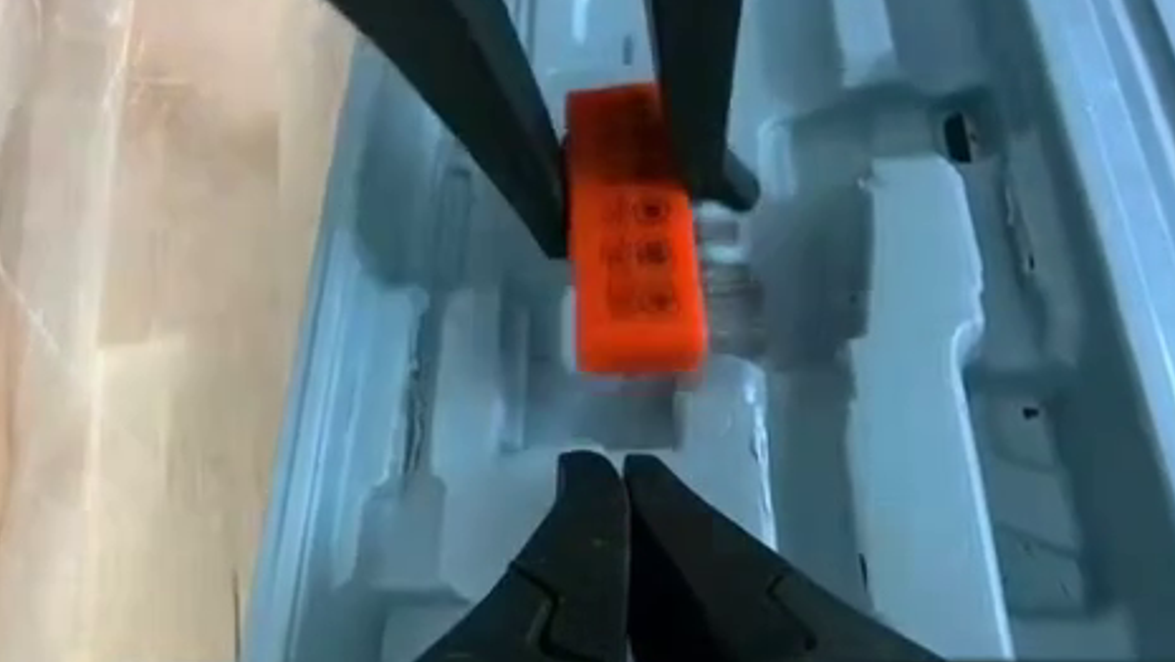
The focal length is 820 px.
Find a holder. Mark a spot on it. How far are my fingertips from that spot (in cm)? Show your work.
Where the fingertips would meet: at (630, 502), depth ≈ 10.9 cm
Holder: at (632, 261), depth ≈ 11.3 cm
Forward = object depth − fingertip depth = 11.3 − 10.9 = 0.4 cm
Right of the fingertips ≈ 0.1 cm
Down from the fingertips ≈ -3.2 cm
Straight-line distance = √(forward² + right² + down²) = √(0.4² + 0.1² + (-3.2)²) = 3.2 cm
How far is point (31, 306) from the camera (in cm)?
18.3
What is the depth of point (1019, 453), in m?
0.116
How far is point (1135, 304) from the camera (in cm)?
11.3
